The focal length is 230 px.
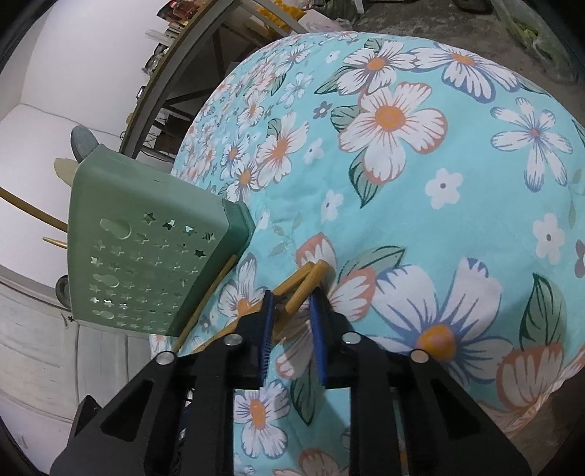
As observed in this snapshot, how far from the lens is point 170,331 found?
0.733ft

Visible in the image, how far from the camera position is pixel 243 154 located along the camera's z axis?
22.3 cm

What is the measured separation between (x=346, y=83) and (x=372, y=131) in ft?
0.209

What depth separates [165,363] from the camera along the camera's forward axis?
6.1 centimetres

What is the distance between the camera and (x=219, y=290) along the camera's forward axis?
7.06 inches

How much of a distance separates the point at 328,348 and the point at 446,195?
0.247 feet

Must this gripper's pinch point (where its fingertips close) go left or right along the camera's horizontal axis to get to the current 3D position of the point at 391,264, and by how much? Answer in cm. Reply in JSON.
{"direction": "right", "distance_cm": 4.0}

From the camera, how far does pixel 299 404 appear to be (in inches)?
3.81

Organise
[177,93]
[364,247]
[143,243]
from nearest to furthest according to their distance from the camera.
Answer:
[364,247]
[143,243]
[177,93]

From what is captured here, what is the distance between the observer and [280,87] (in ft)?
0.671

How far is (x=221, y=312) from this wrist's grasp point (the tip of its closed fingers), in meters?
0.073

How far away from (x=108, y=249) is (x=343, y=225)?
16.2cm

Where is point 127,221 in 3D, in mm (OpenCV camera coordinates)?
(-109, -14, 122)

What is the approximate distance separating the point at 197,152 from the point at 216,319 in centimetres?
34.3

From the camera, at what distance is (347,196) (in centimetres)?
11.1

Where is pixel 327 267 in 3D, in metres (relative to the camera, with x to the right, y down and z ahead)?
(0.018, 0.013, 0.108)

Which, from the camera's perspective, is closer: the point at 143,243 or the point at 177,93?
the point at 143,243

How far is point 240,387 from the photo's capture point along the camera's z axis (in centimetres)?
6.5

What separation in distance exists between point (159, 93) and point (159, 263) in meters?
0.779

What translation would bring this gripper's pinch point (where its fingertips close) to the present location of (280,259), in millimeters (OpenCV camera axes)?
(-7, -26, 7)

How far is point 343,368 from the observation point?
6.8cm

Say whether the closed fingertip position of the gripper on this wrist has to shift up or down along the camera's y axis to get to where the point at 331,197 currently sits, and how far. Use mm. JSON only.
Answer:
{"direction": "up", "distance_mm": 60}

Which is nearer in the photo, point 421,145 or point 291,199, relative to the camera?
point 421,145

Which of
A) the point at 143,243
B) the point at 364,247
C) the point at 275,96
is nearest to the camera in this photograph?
the point at 364,247

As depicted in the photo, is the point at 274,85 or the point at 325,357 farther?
the point at 274,85

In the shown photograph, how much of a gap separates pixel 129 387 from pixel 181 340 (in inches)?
7.77

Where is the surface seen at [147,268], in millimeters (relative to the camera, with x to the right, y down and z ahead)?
(-114, 21, 154)
